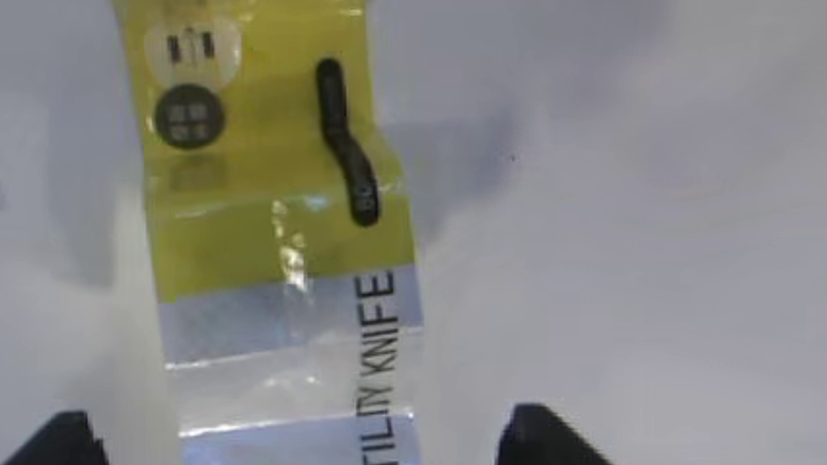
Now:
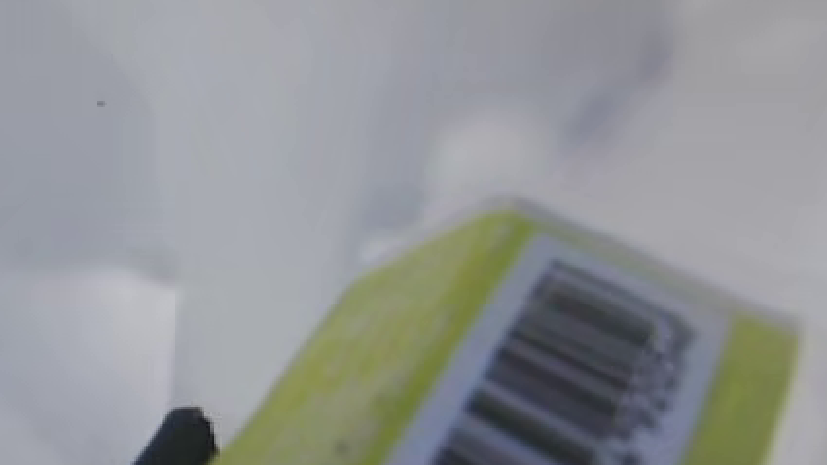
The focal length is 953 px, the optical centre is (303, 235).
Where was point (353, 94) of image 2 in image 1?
[411, 38]
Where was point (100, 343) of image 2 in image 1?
[129, 276]
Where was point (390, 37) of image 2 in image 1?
out of view
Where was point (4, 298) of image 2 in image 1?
[36, 222]
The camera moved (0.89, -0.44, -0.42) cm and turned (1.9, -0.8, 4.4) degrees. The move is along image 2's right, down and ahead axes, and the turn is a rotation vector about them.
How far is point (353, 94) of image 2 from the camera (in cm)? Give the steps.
Match in image 1: (411, 38)
Lens distortion: small
Without the rotation = (411, 38) rotated by (-1.9, 0.8, -4.4) degrees = (410, 62)
Disparity in x = 410 − 353 = 57 px
Pixels from centre = 410 − 303 = 107 px
Depth = (focal length × move right − pixels from centre × move ahead) ÷ disparity = (953 × 0.89 − 107 × (-0.42)) ÷ 57 = (848.17 − (-44.94)) ÷ 57 = 893.11 ÷ 57 = 15.7 cm
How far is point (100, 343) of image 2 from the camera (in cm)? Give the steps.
Match in image 1: (129, 276)
Lens distortion: small
Without the rotation = (129, 276) rotated by (-1.9, 0.8, -4.4) degrees = (147, 320)
Disparity in x = 147 − 100 = 47 px
Pixels from centre = 147 − 303 = -156 px
Depth = (focal length × move right − pixels from centre × move ahead) ÷ disparity = (953 × 0.89 − (-156) × (-0.42)) ÷ 47 = (848.17 − 65.52) ÷ 47 = 782.65 ÷ 47 = 16.7 cm
